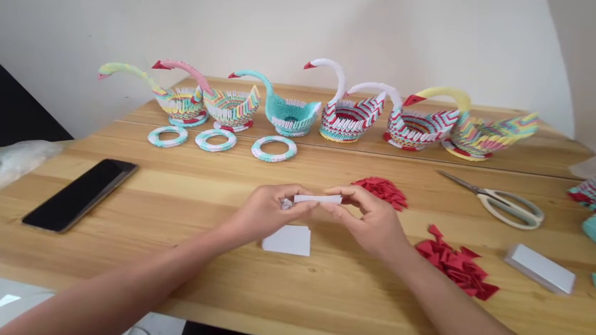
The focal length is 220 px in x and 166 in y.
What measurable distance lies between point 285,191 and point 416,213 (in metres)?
0.263

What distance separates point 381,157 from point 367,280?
1.016 feet

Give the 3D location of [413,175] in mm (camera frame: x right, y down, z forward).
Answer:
(231, 17, 489)

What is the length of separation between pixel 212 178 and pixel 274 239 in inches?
7.14

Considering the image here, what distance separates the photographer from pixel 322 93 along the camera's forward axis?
0.709m

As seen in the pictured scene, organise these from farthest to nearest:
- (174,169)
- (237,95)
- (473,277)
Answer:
(237,95) → (174,169) → (473,277)

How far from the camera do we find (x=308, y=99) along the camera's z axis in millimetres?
724

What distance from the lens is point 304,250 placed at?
331 millimetres

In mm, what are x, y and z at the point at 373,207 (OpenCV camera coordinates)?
(86, 59, 285)

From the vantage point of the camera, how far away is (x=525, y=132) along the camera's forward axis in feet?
1.600

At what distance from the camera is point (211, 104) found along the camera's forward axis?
1.557 ft

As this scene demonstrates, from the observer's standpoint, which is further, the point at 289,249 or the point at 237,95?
the point at 237,95

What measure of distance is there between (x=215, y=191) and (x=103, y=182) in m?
0.324

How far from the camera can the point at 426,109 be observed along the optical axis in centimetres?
59.1

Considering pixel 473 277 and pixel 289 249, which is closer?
pixel 289 249

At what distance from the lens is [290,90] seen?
686 millimetres

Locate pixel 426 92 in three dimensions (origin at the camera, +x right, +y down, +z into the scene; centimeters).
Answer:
(25.7, -20.0, 44.3)

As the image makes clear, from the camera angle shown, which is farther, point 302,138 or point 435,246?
point 302,138

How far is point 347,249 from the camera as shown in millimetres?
369

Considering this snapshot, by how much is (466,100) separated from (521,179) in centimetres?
24.3

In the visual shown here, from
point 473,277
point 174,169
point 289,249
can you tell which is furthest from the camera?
point 174,169

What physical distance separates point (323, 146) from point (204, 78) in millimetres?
344

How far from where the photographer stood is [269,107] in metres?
0.483
